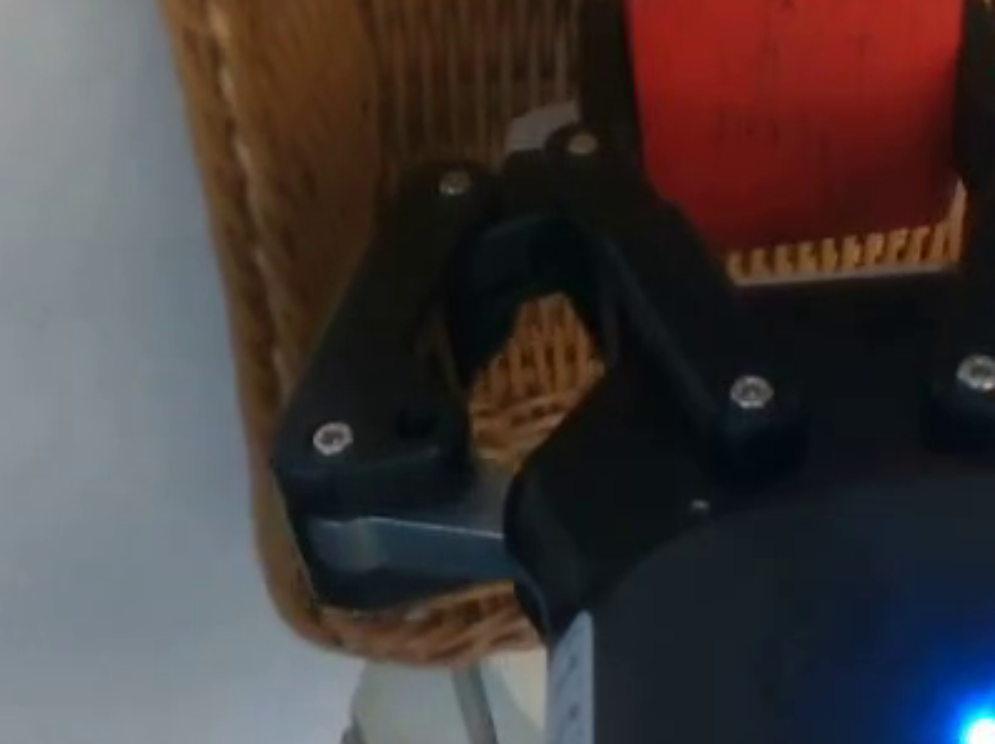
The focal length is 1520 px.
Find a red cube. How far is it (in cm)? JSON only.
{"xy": [840, 13], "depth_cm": 19.9}
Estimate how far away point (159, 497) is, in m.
0.39
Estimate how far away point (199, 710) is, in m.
0.45
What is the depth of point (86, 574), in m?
0.40
